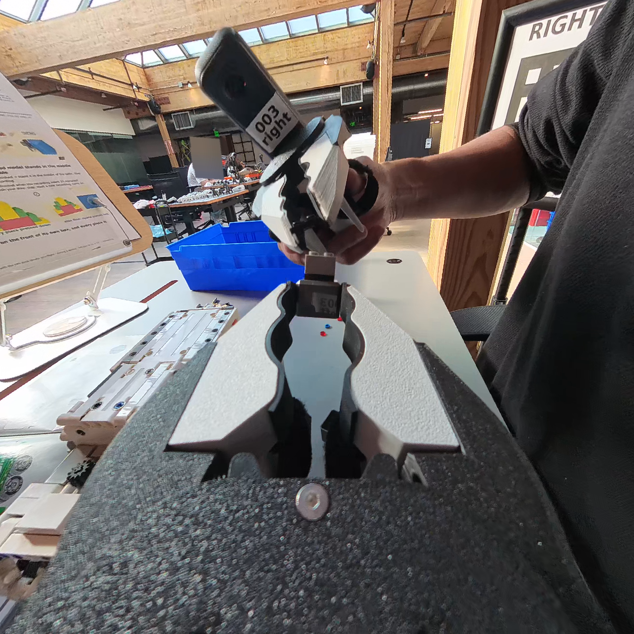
**Tell me which of the spot at pixel 479,62 and the spot at pixel 35,146 is more distant from the lens.**
The spot at pixel 479,62

**What's the distance to the spot at pixel 199,26 from the camera position?**
About 383.4 cm

**For this image, determine the depth of the spot at pixel 66,218.**
About 41.3 cm

